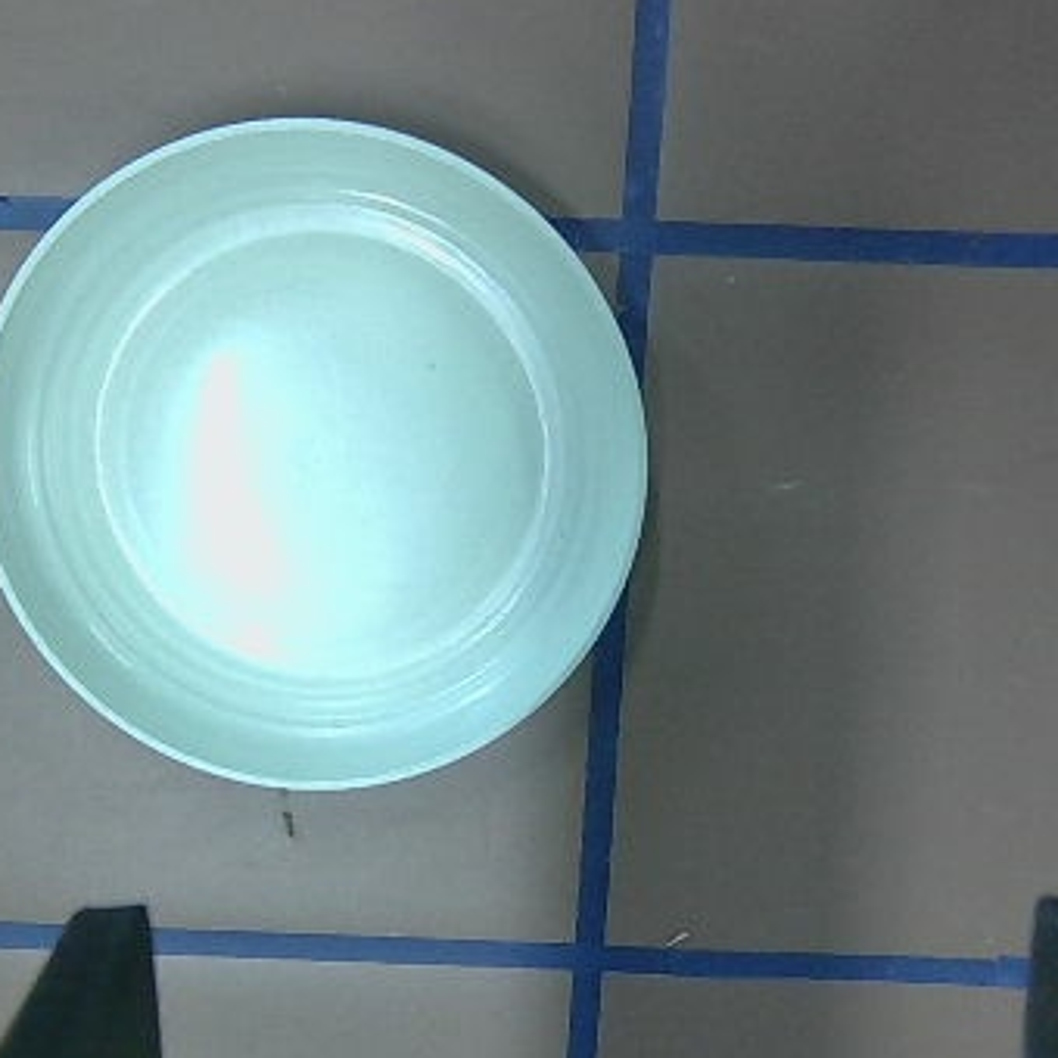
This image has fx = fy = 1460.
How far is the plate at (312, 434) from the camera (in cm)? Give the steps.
True size ≈ 19.8 cm
Edges: (201, 136), (414, 773)
Size in pixels = √((414 - 201)² + (773 - 136)²) = 672 px
Depth = focal length · true size / size in pixels = 1460 · 19.8 / 672 = 43.0 cm
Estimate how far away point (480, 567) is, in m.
0.453
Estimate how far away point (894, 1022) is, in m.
0.500
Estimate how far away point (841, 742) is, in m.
0.474
